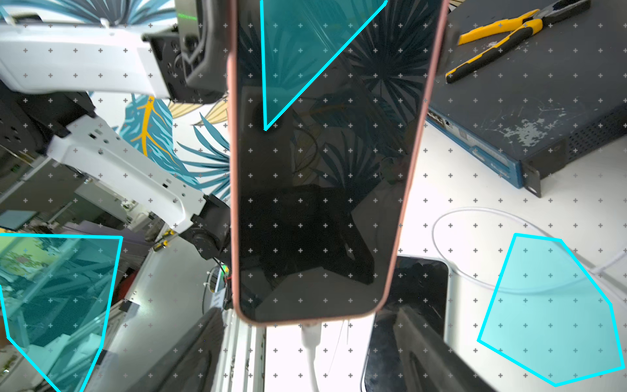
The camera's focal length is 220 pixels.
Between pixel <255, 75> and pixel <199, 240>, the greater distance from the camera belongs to pixel <199, 240>.
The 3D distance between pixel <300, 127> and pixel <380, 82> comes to 31 millimeters.
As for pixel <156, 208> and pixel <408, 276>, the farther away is pixel <156, 208>.
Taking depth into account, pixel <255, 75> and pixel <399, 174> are 62 millimeters apart.
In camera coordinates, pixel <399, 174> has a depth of 88 millimeters.
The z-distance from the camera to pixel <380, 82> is 76 millimeters.
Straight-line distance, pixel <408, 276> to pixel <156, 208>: 381 millimeters.
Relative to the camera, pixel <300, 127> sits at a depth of 77 millimeters.
